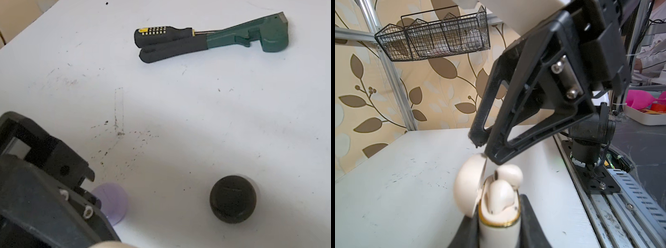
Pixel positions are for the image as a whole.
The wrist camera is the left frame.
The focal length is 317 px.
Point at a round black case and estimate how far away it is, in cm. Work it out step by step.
Position in the image: (233, 198)
Opposite edges: (233, 175), (233, 223)
Size in pixels = 223 - 175 = 48 px
Physical size ~ 4.8 cm
Distance from the camera = focal length * physical size / size in pixels = 317 * 4.8 / 48 = 31.7 cm
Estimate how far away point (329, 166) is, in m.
0.349
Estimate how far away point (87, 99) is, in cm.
47.1
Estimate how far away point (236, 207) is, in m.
0.324
